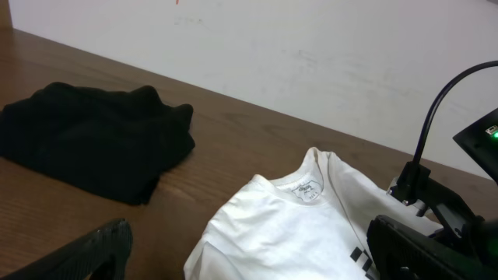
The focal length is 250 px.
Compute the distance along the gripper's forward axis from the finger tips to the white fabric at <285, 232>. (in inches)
Around 5.9in forward.
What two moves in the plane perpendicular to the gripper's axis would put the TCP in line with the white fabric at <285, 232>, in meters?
Move 0.041m to the right and 0.156m down.
